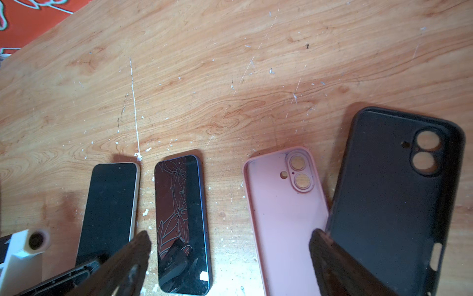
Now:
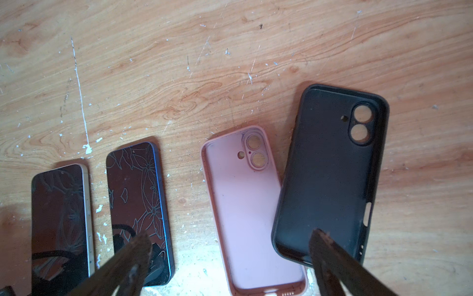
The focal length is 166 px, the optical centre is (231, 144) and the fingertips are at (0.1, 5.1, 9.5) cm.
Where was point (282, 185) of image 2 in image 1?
[330, 211]
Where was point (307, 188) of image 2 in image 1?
[359, 217]
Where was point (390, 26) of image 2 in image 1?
[464, 43]
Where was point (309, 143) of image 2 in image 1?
[361, 169]
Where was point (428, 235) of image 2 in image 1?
out of view
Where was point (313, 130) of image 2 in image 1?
[366, 155]
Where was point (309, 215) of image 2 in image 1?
[361, 249]
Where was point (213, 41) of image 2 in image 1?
[258, 61]
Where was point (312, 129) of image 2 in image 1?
[366, 154]
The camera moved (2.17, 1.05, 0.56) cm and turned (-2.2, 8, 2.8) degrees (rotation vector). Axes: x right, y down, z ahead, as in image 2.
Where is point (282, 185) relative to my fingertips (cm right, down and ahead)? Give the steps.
Same point in image 1: (330, 211)
Lens distortion: small
Without the rotation = (330, 211) rotated by (2.2, -8, -2.8) degrees = (302, 195)
Shift in x = 302 - 282 = 20 px
Pixels from centre = 302 - 231 = 71 px
Depth = (focal length * move right - pixels from centre * move ahead) / shift = (166 * 2.17 - 71 * 0.56) / 20 = (360.22 - 39.76) / 20 = 320.46 / 20 = 16.0 cm
Right of the camera ≈ 4.9 cm
Down from the camera ≈ 3.7 cm
From the fingertips = (right, down, depth) - fingertips = (4.9, 3.7, 16.0) - (0.1, 5.1, 9.5) = (4.8, -1.4, 6.5) cm
Would the fingertips close on that exact spot? no
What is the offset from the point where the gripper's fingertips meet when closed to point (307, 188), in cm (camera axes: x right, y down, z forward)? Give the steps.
Same point in image 1: (359, 217)
Lens distortion: small
Without the rotation = (359, 217) rotated by (2.2, -8, -2.8) degrees = (327, 198)
Shift in x = 327 - 307 = 20 px
Pixels from centre = 327 - 231 = 96 px
Depth = (focal length * move right - pixels from centre * move ahead) / shift = (166 * 2.17 - 96 * 0.56) / 20 = (360.22 - 53.76) / 20 = 306.46 / 20 = 15.3 cm
Right of the camera ≈ 7.1 cm
Down from the camera ≈ 3.8 cm
From the fingertips = (right, down, depth) - fingertips = (7.1, 3.8, 15.3) - (0.1, 5.1, 9.5) = (7.0, -1.3, 5.8) cm
Would the fingertips close on that exact spot? no
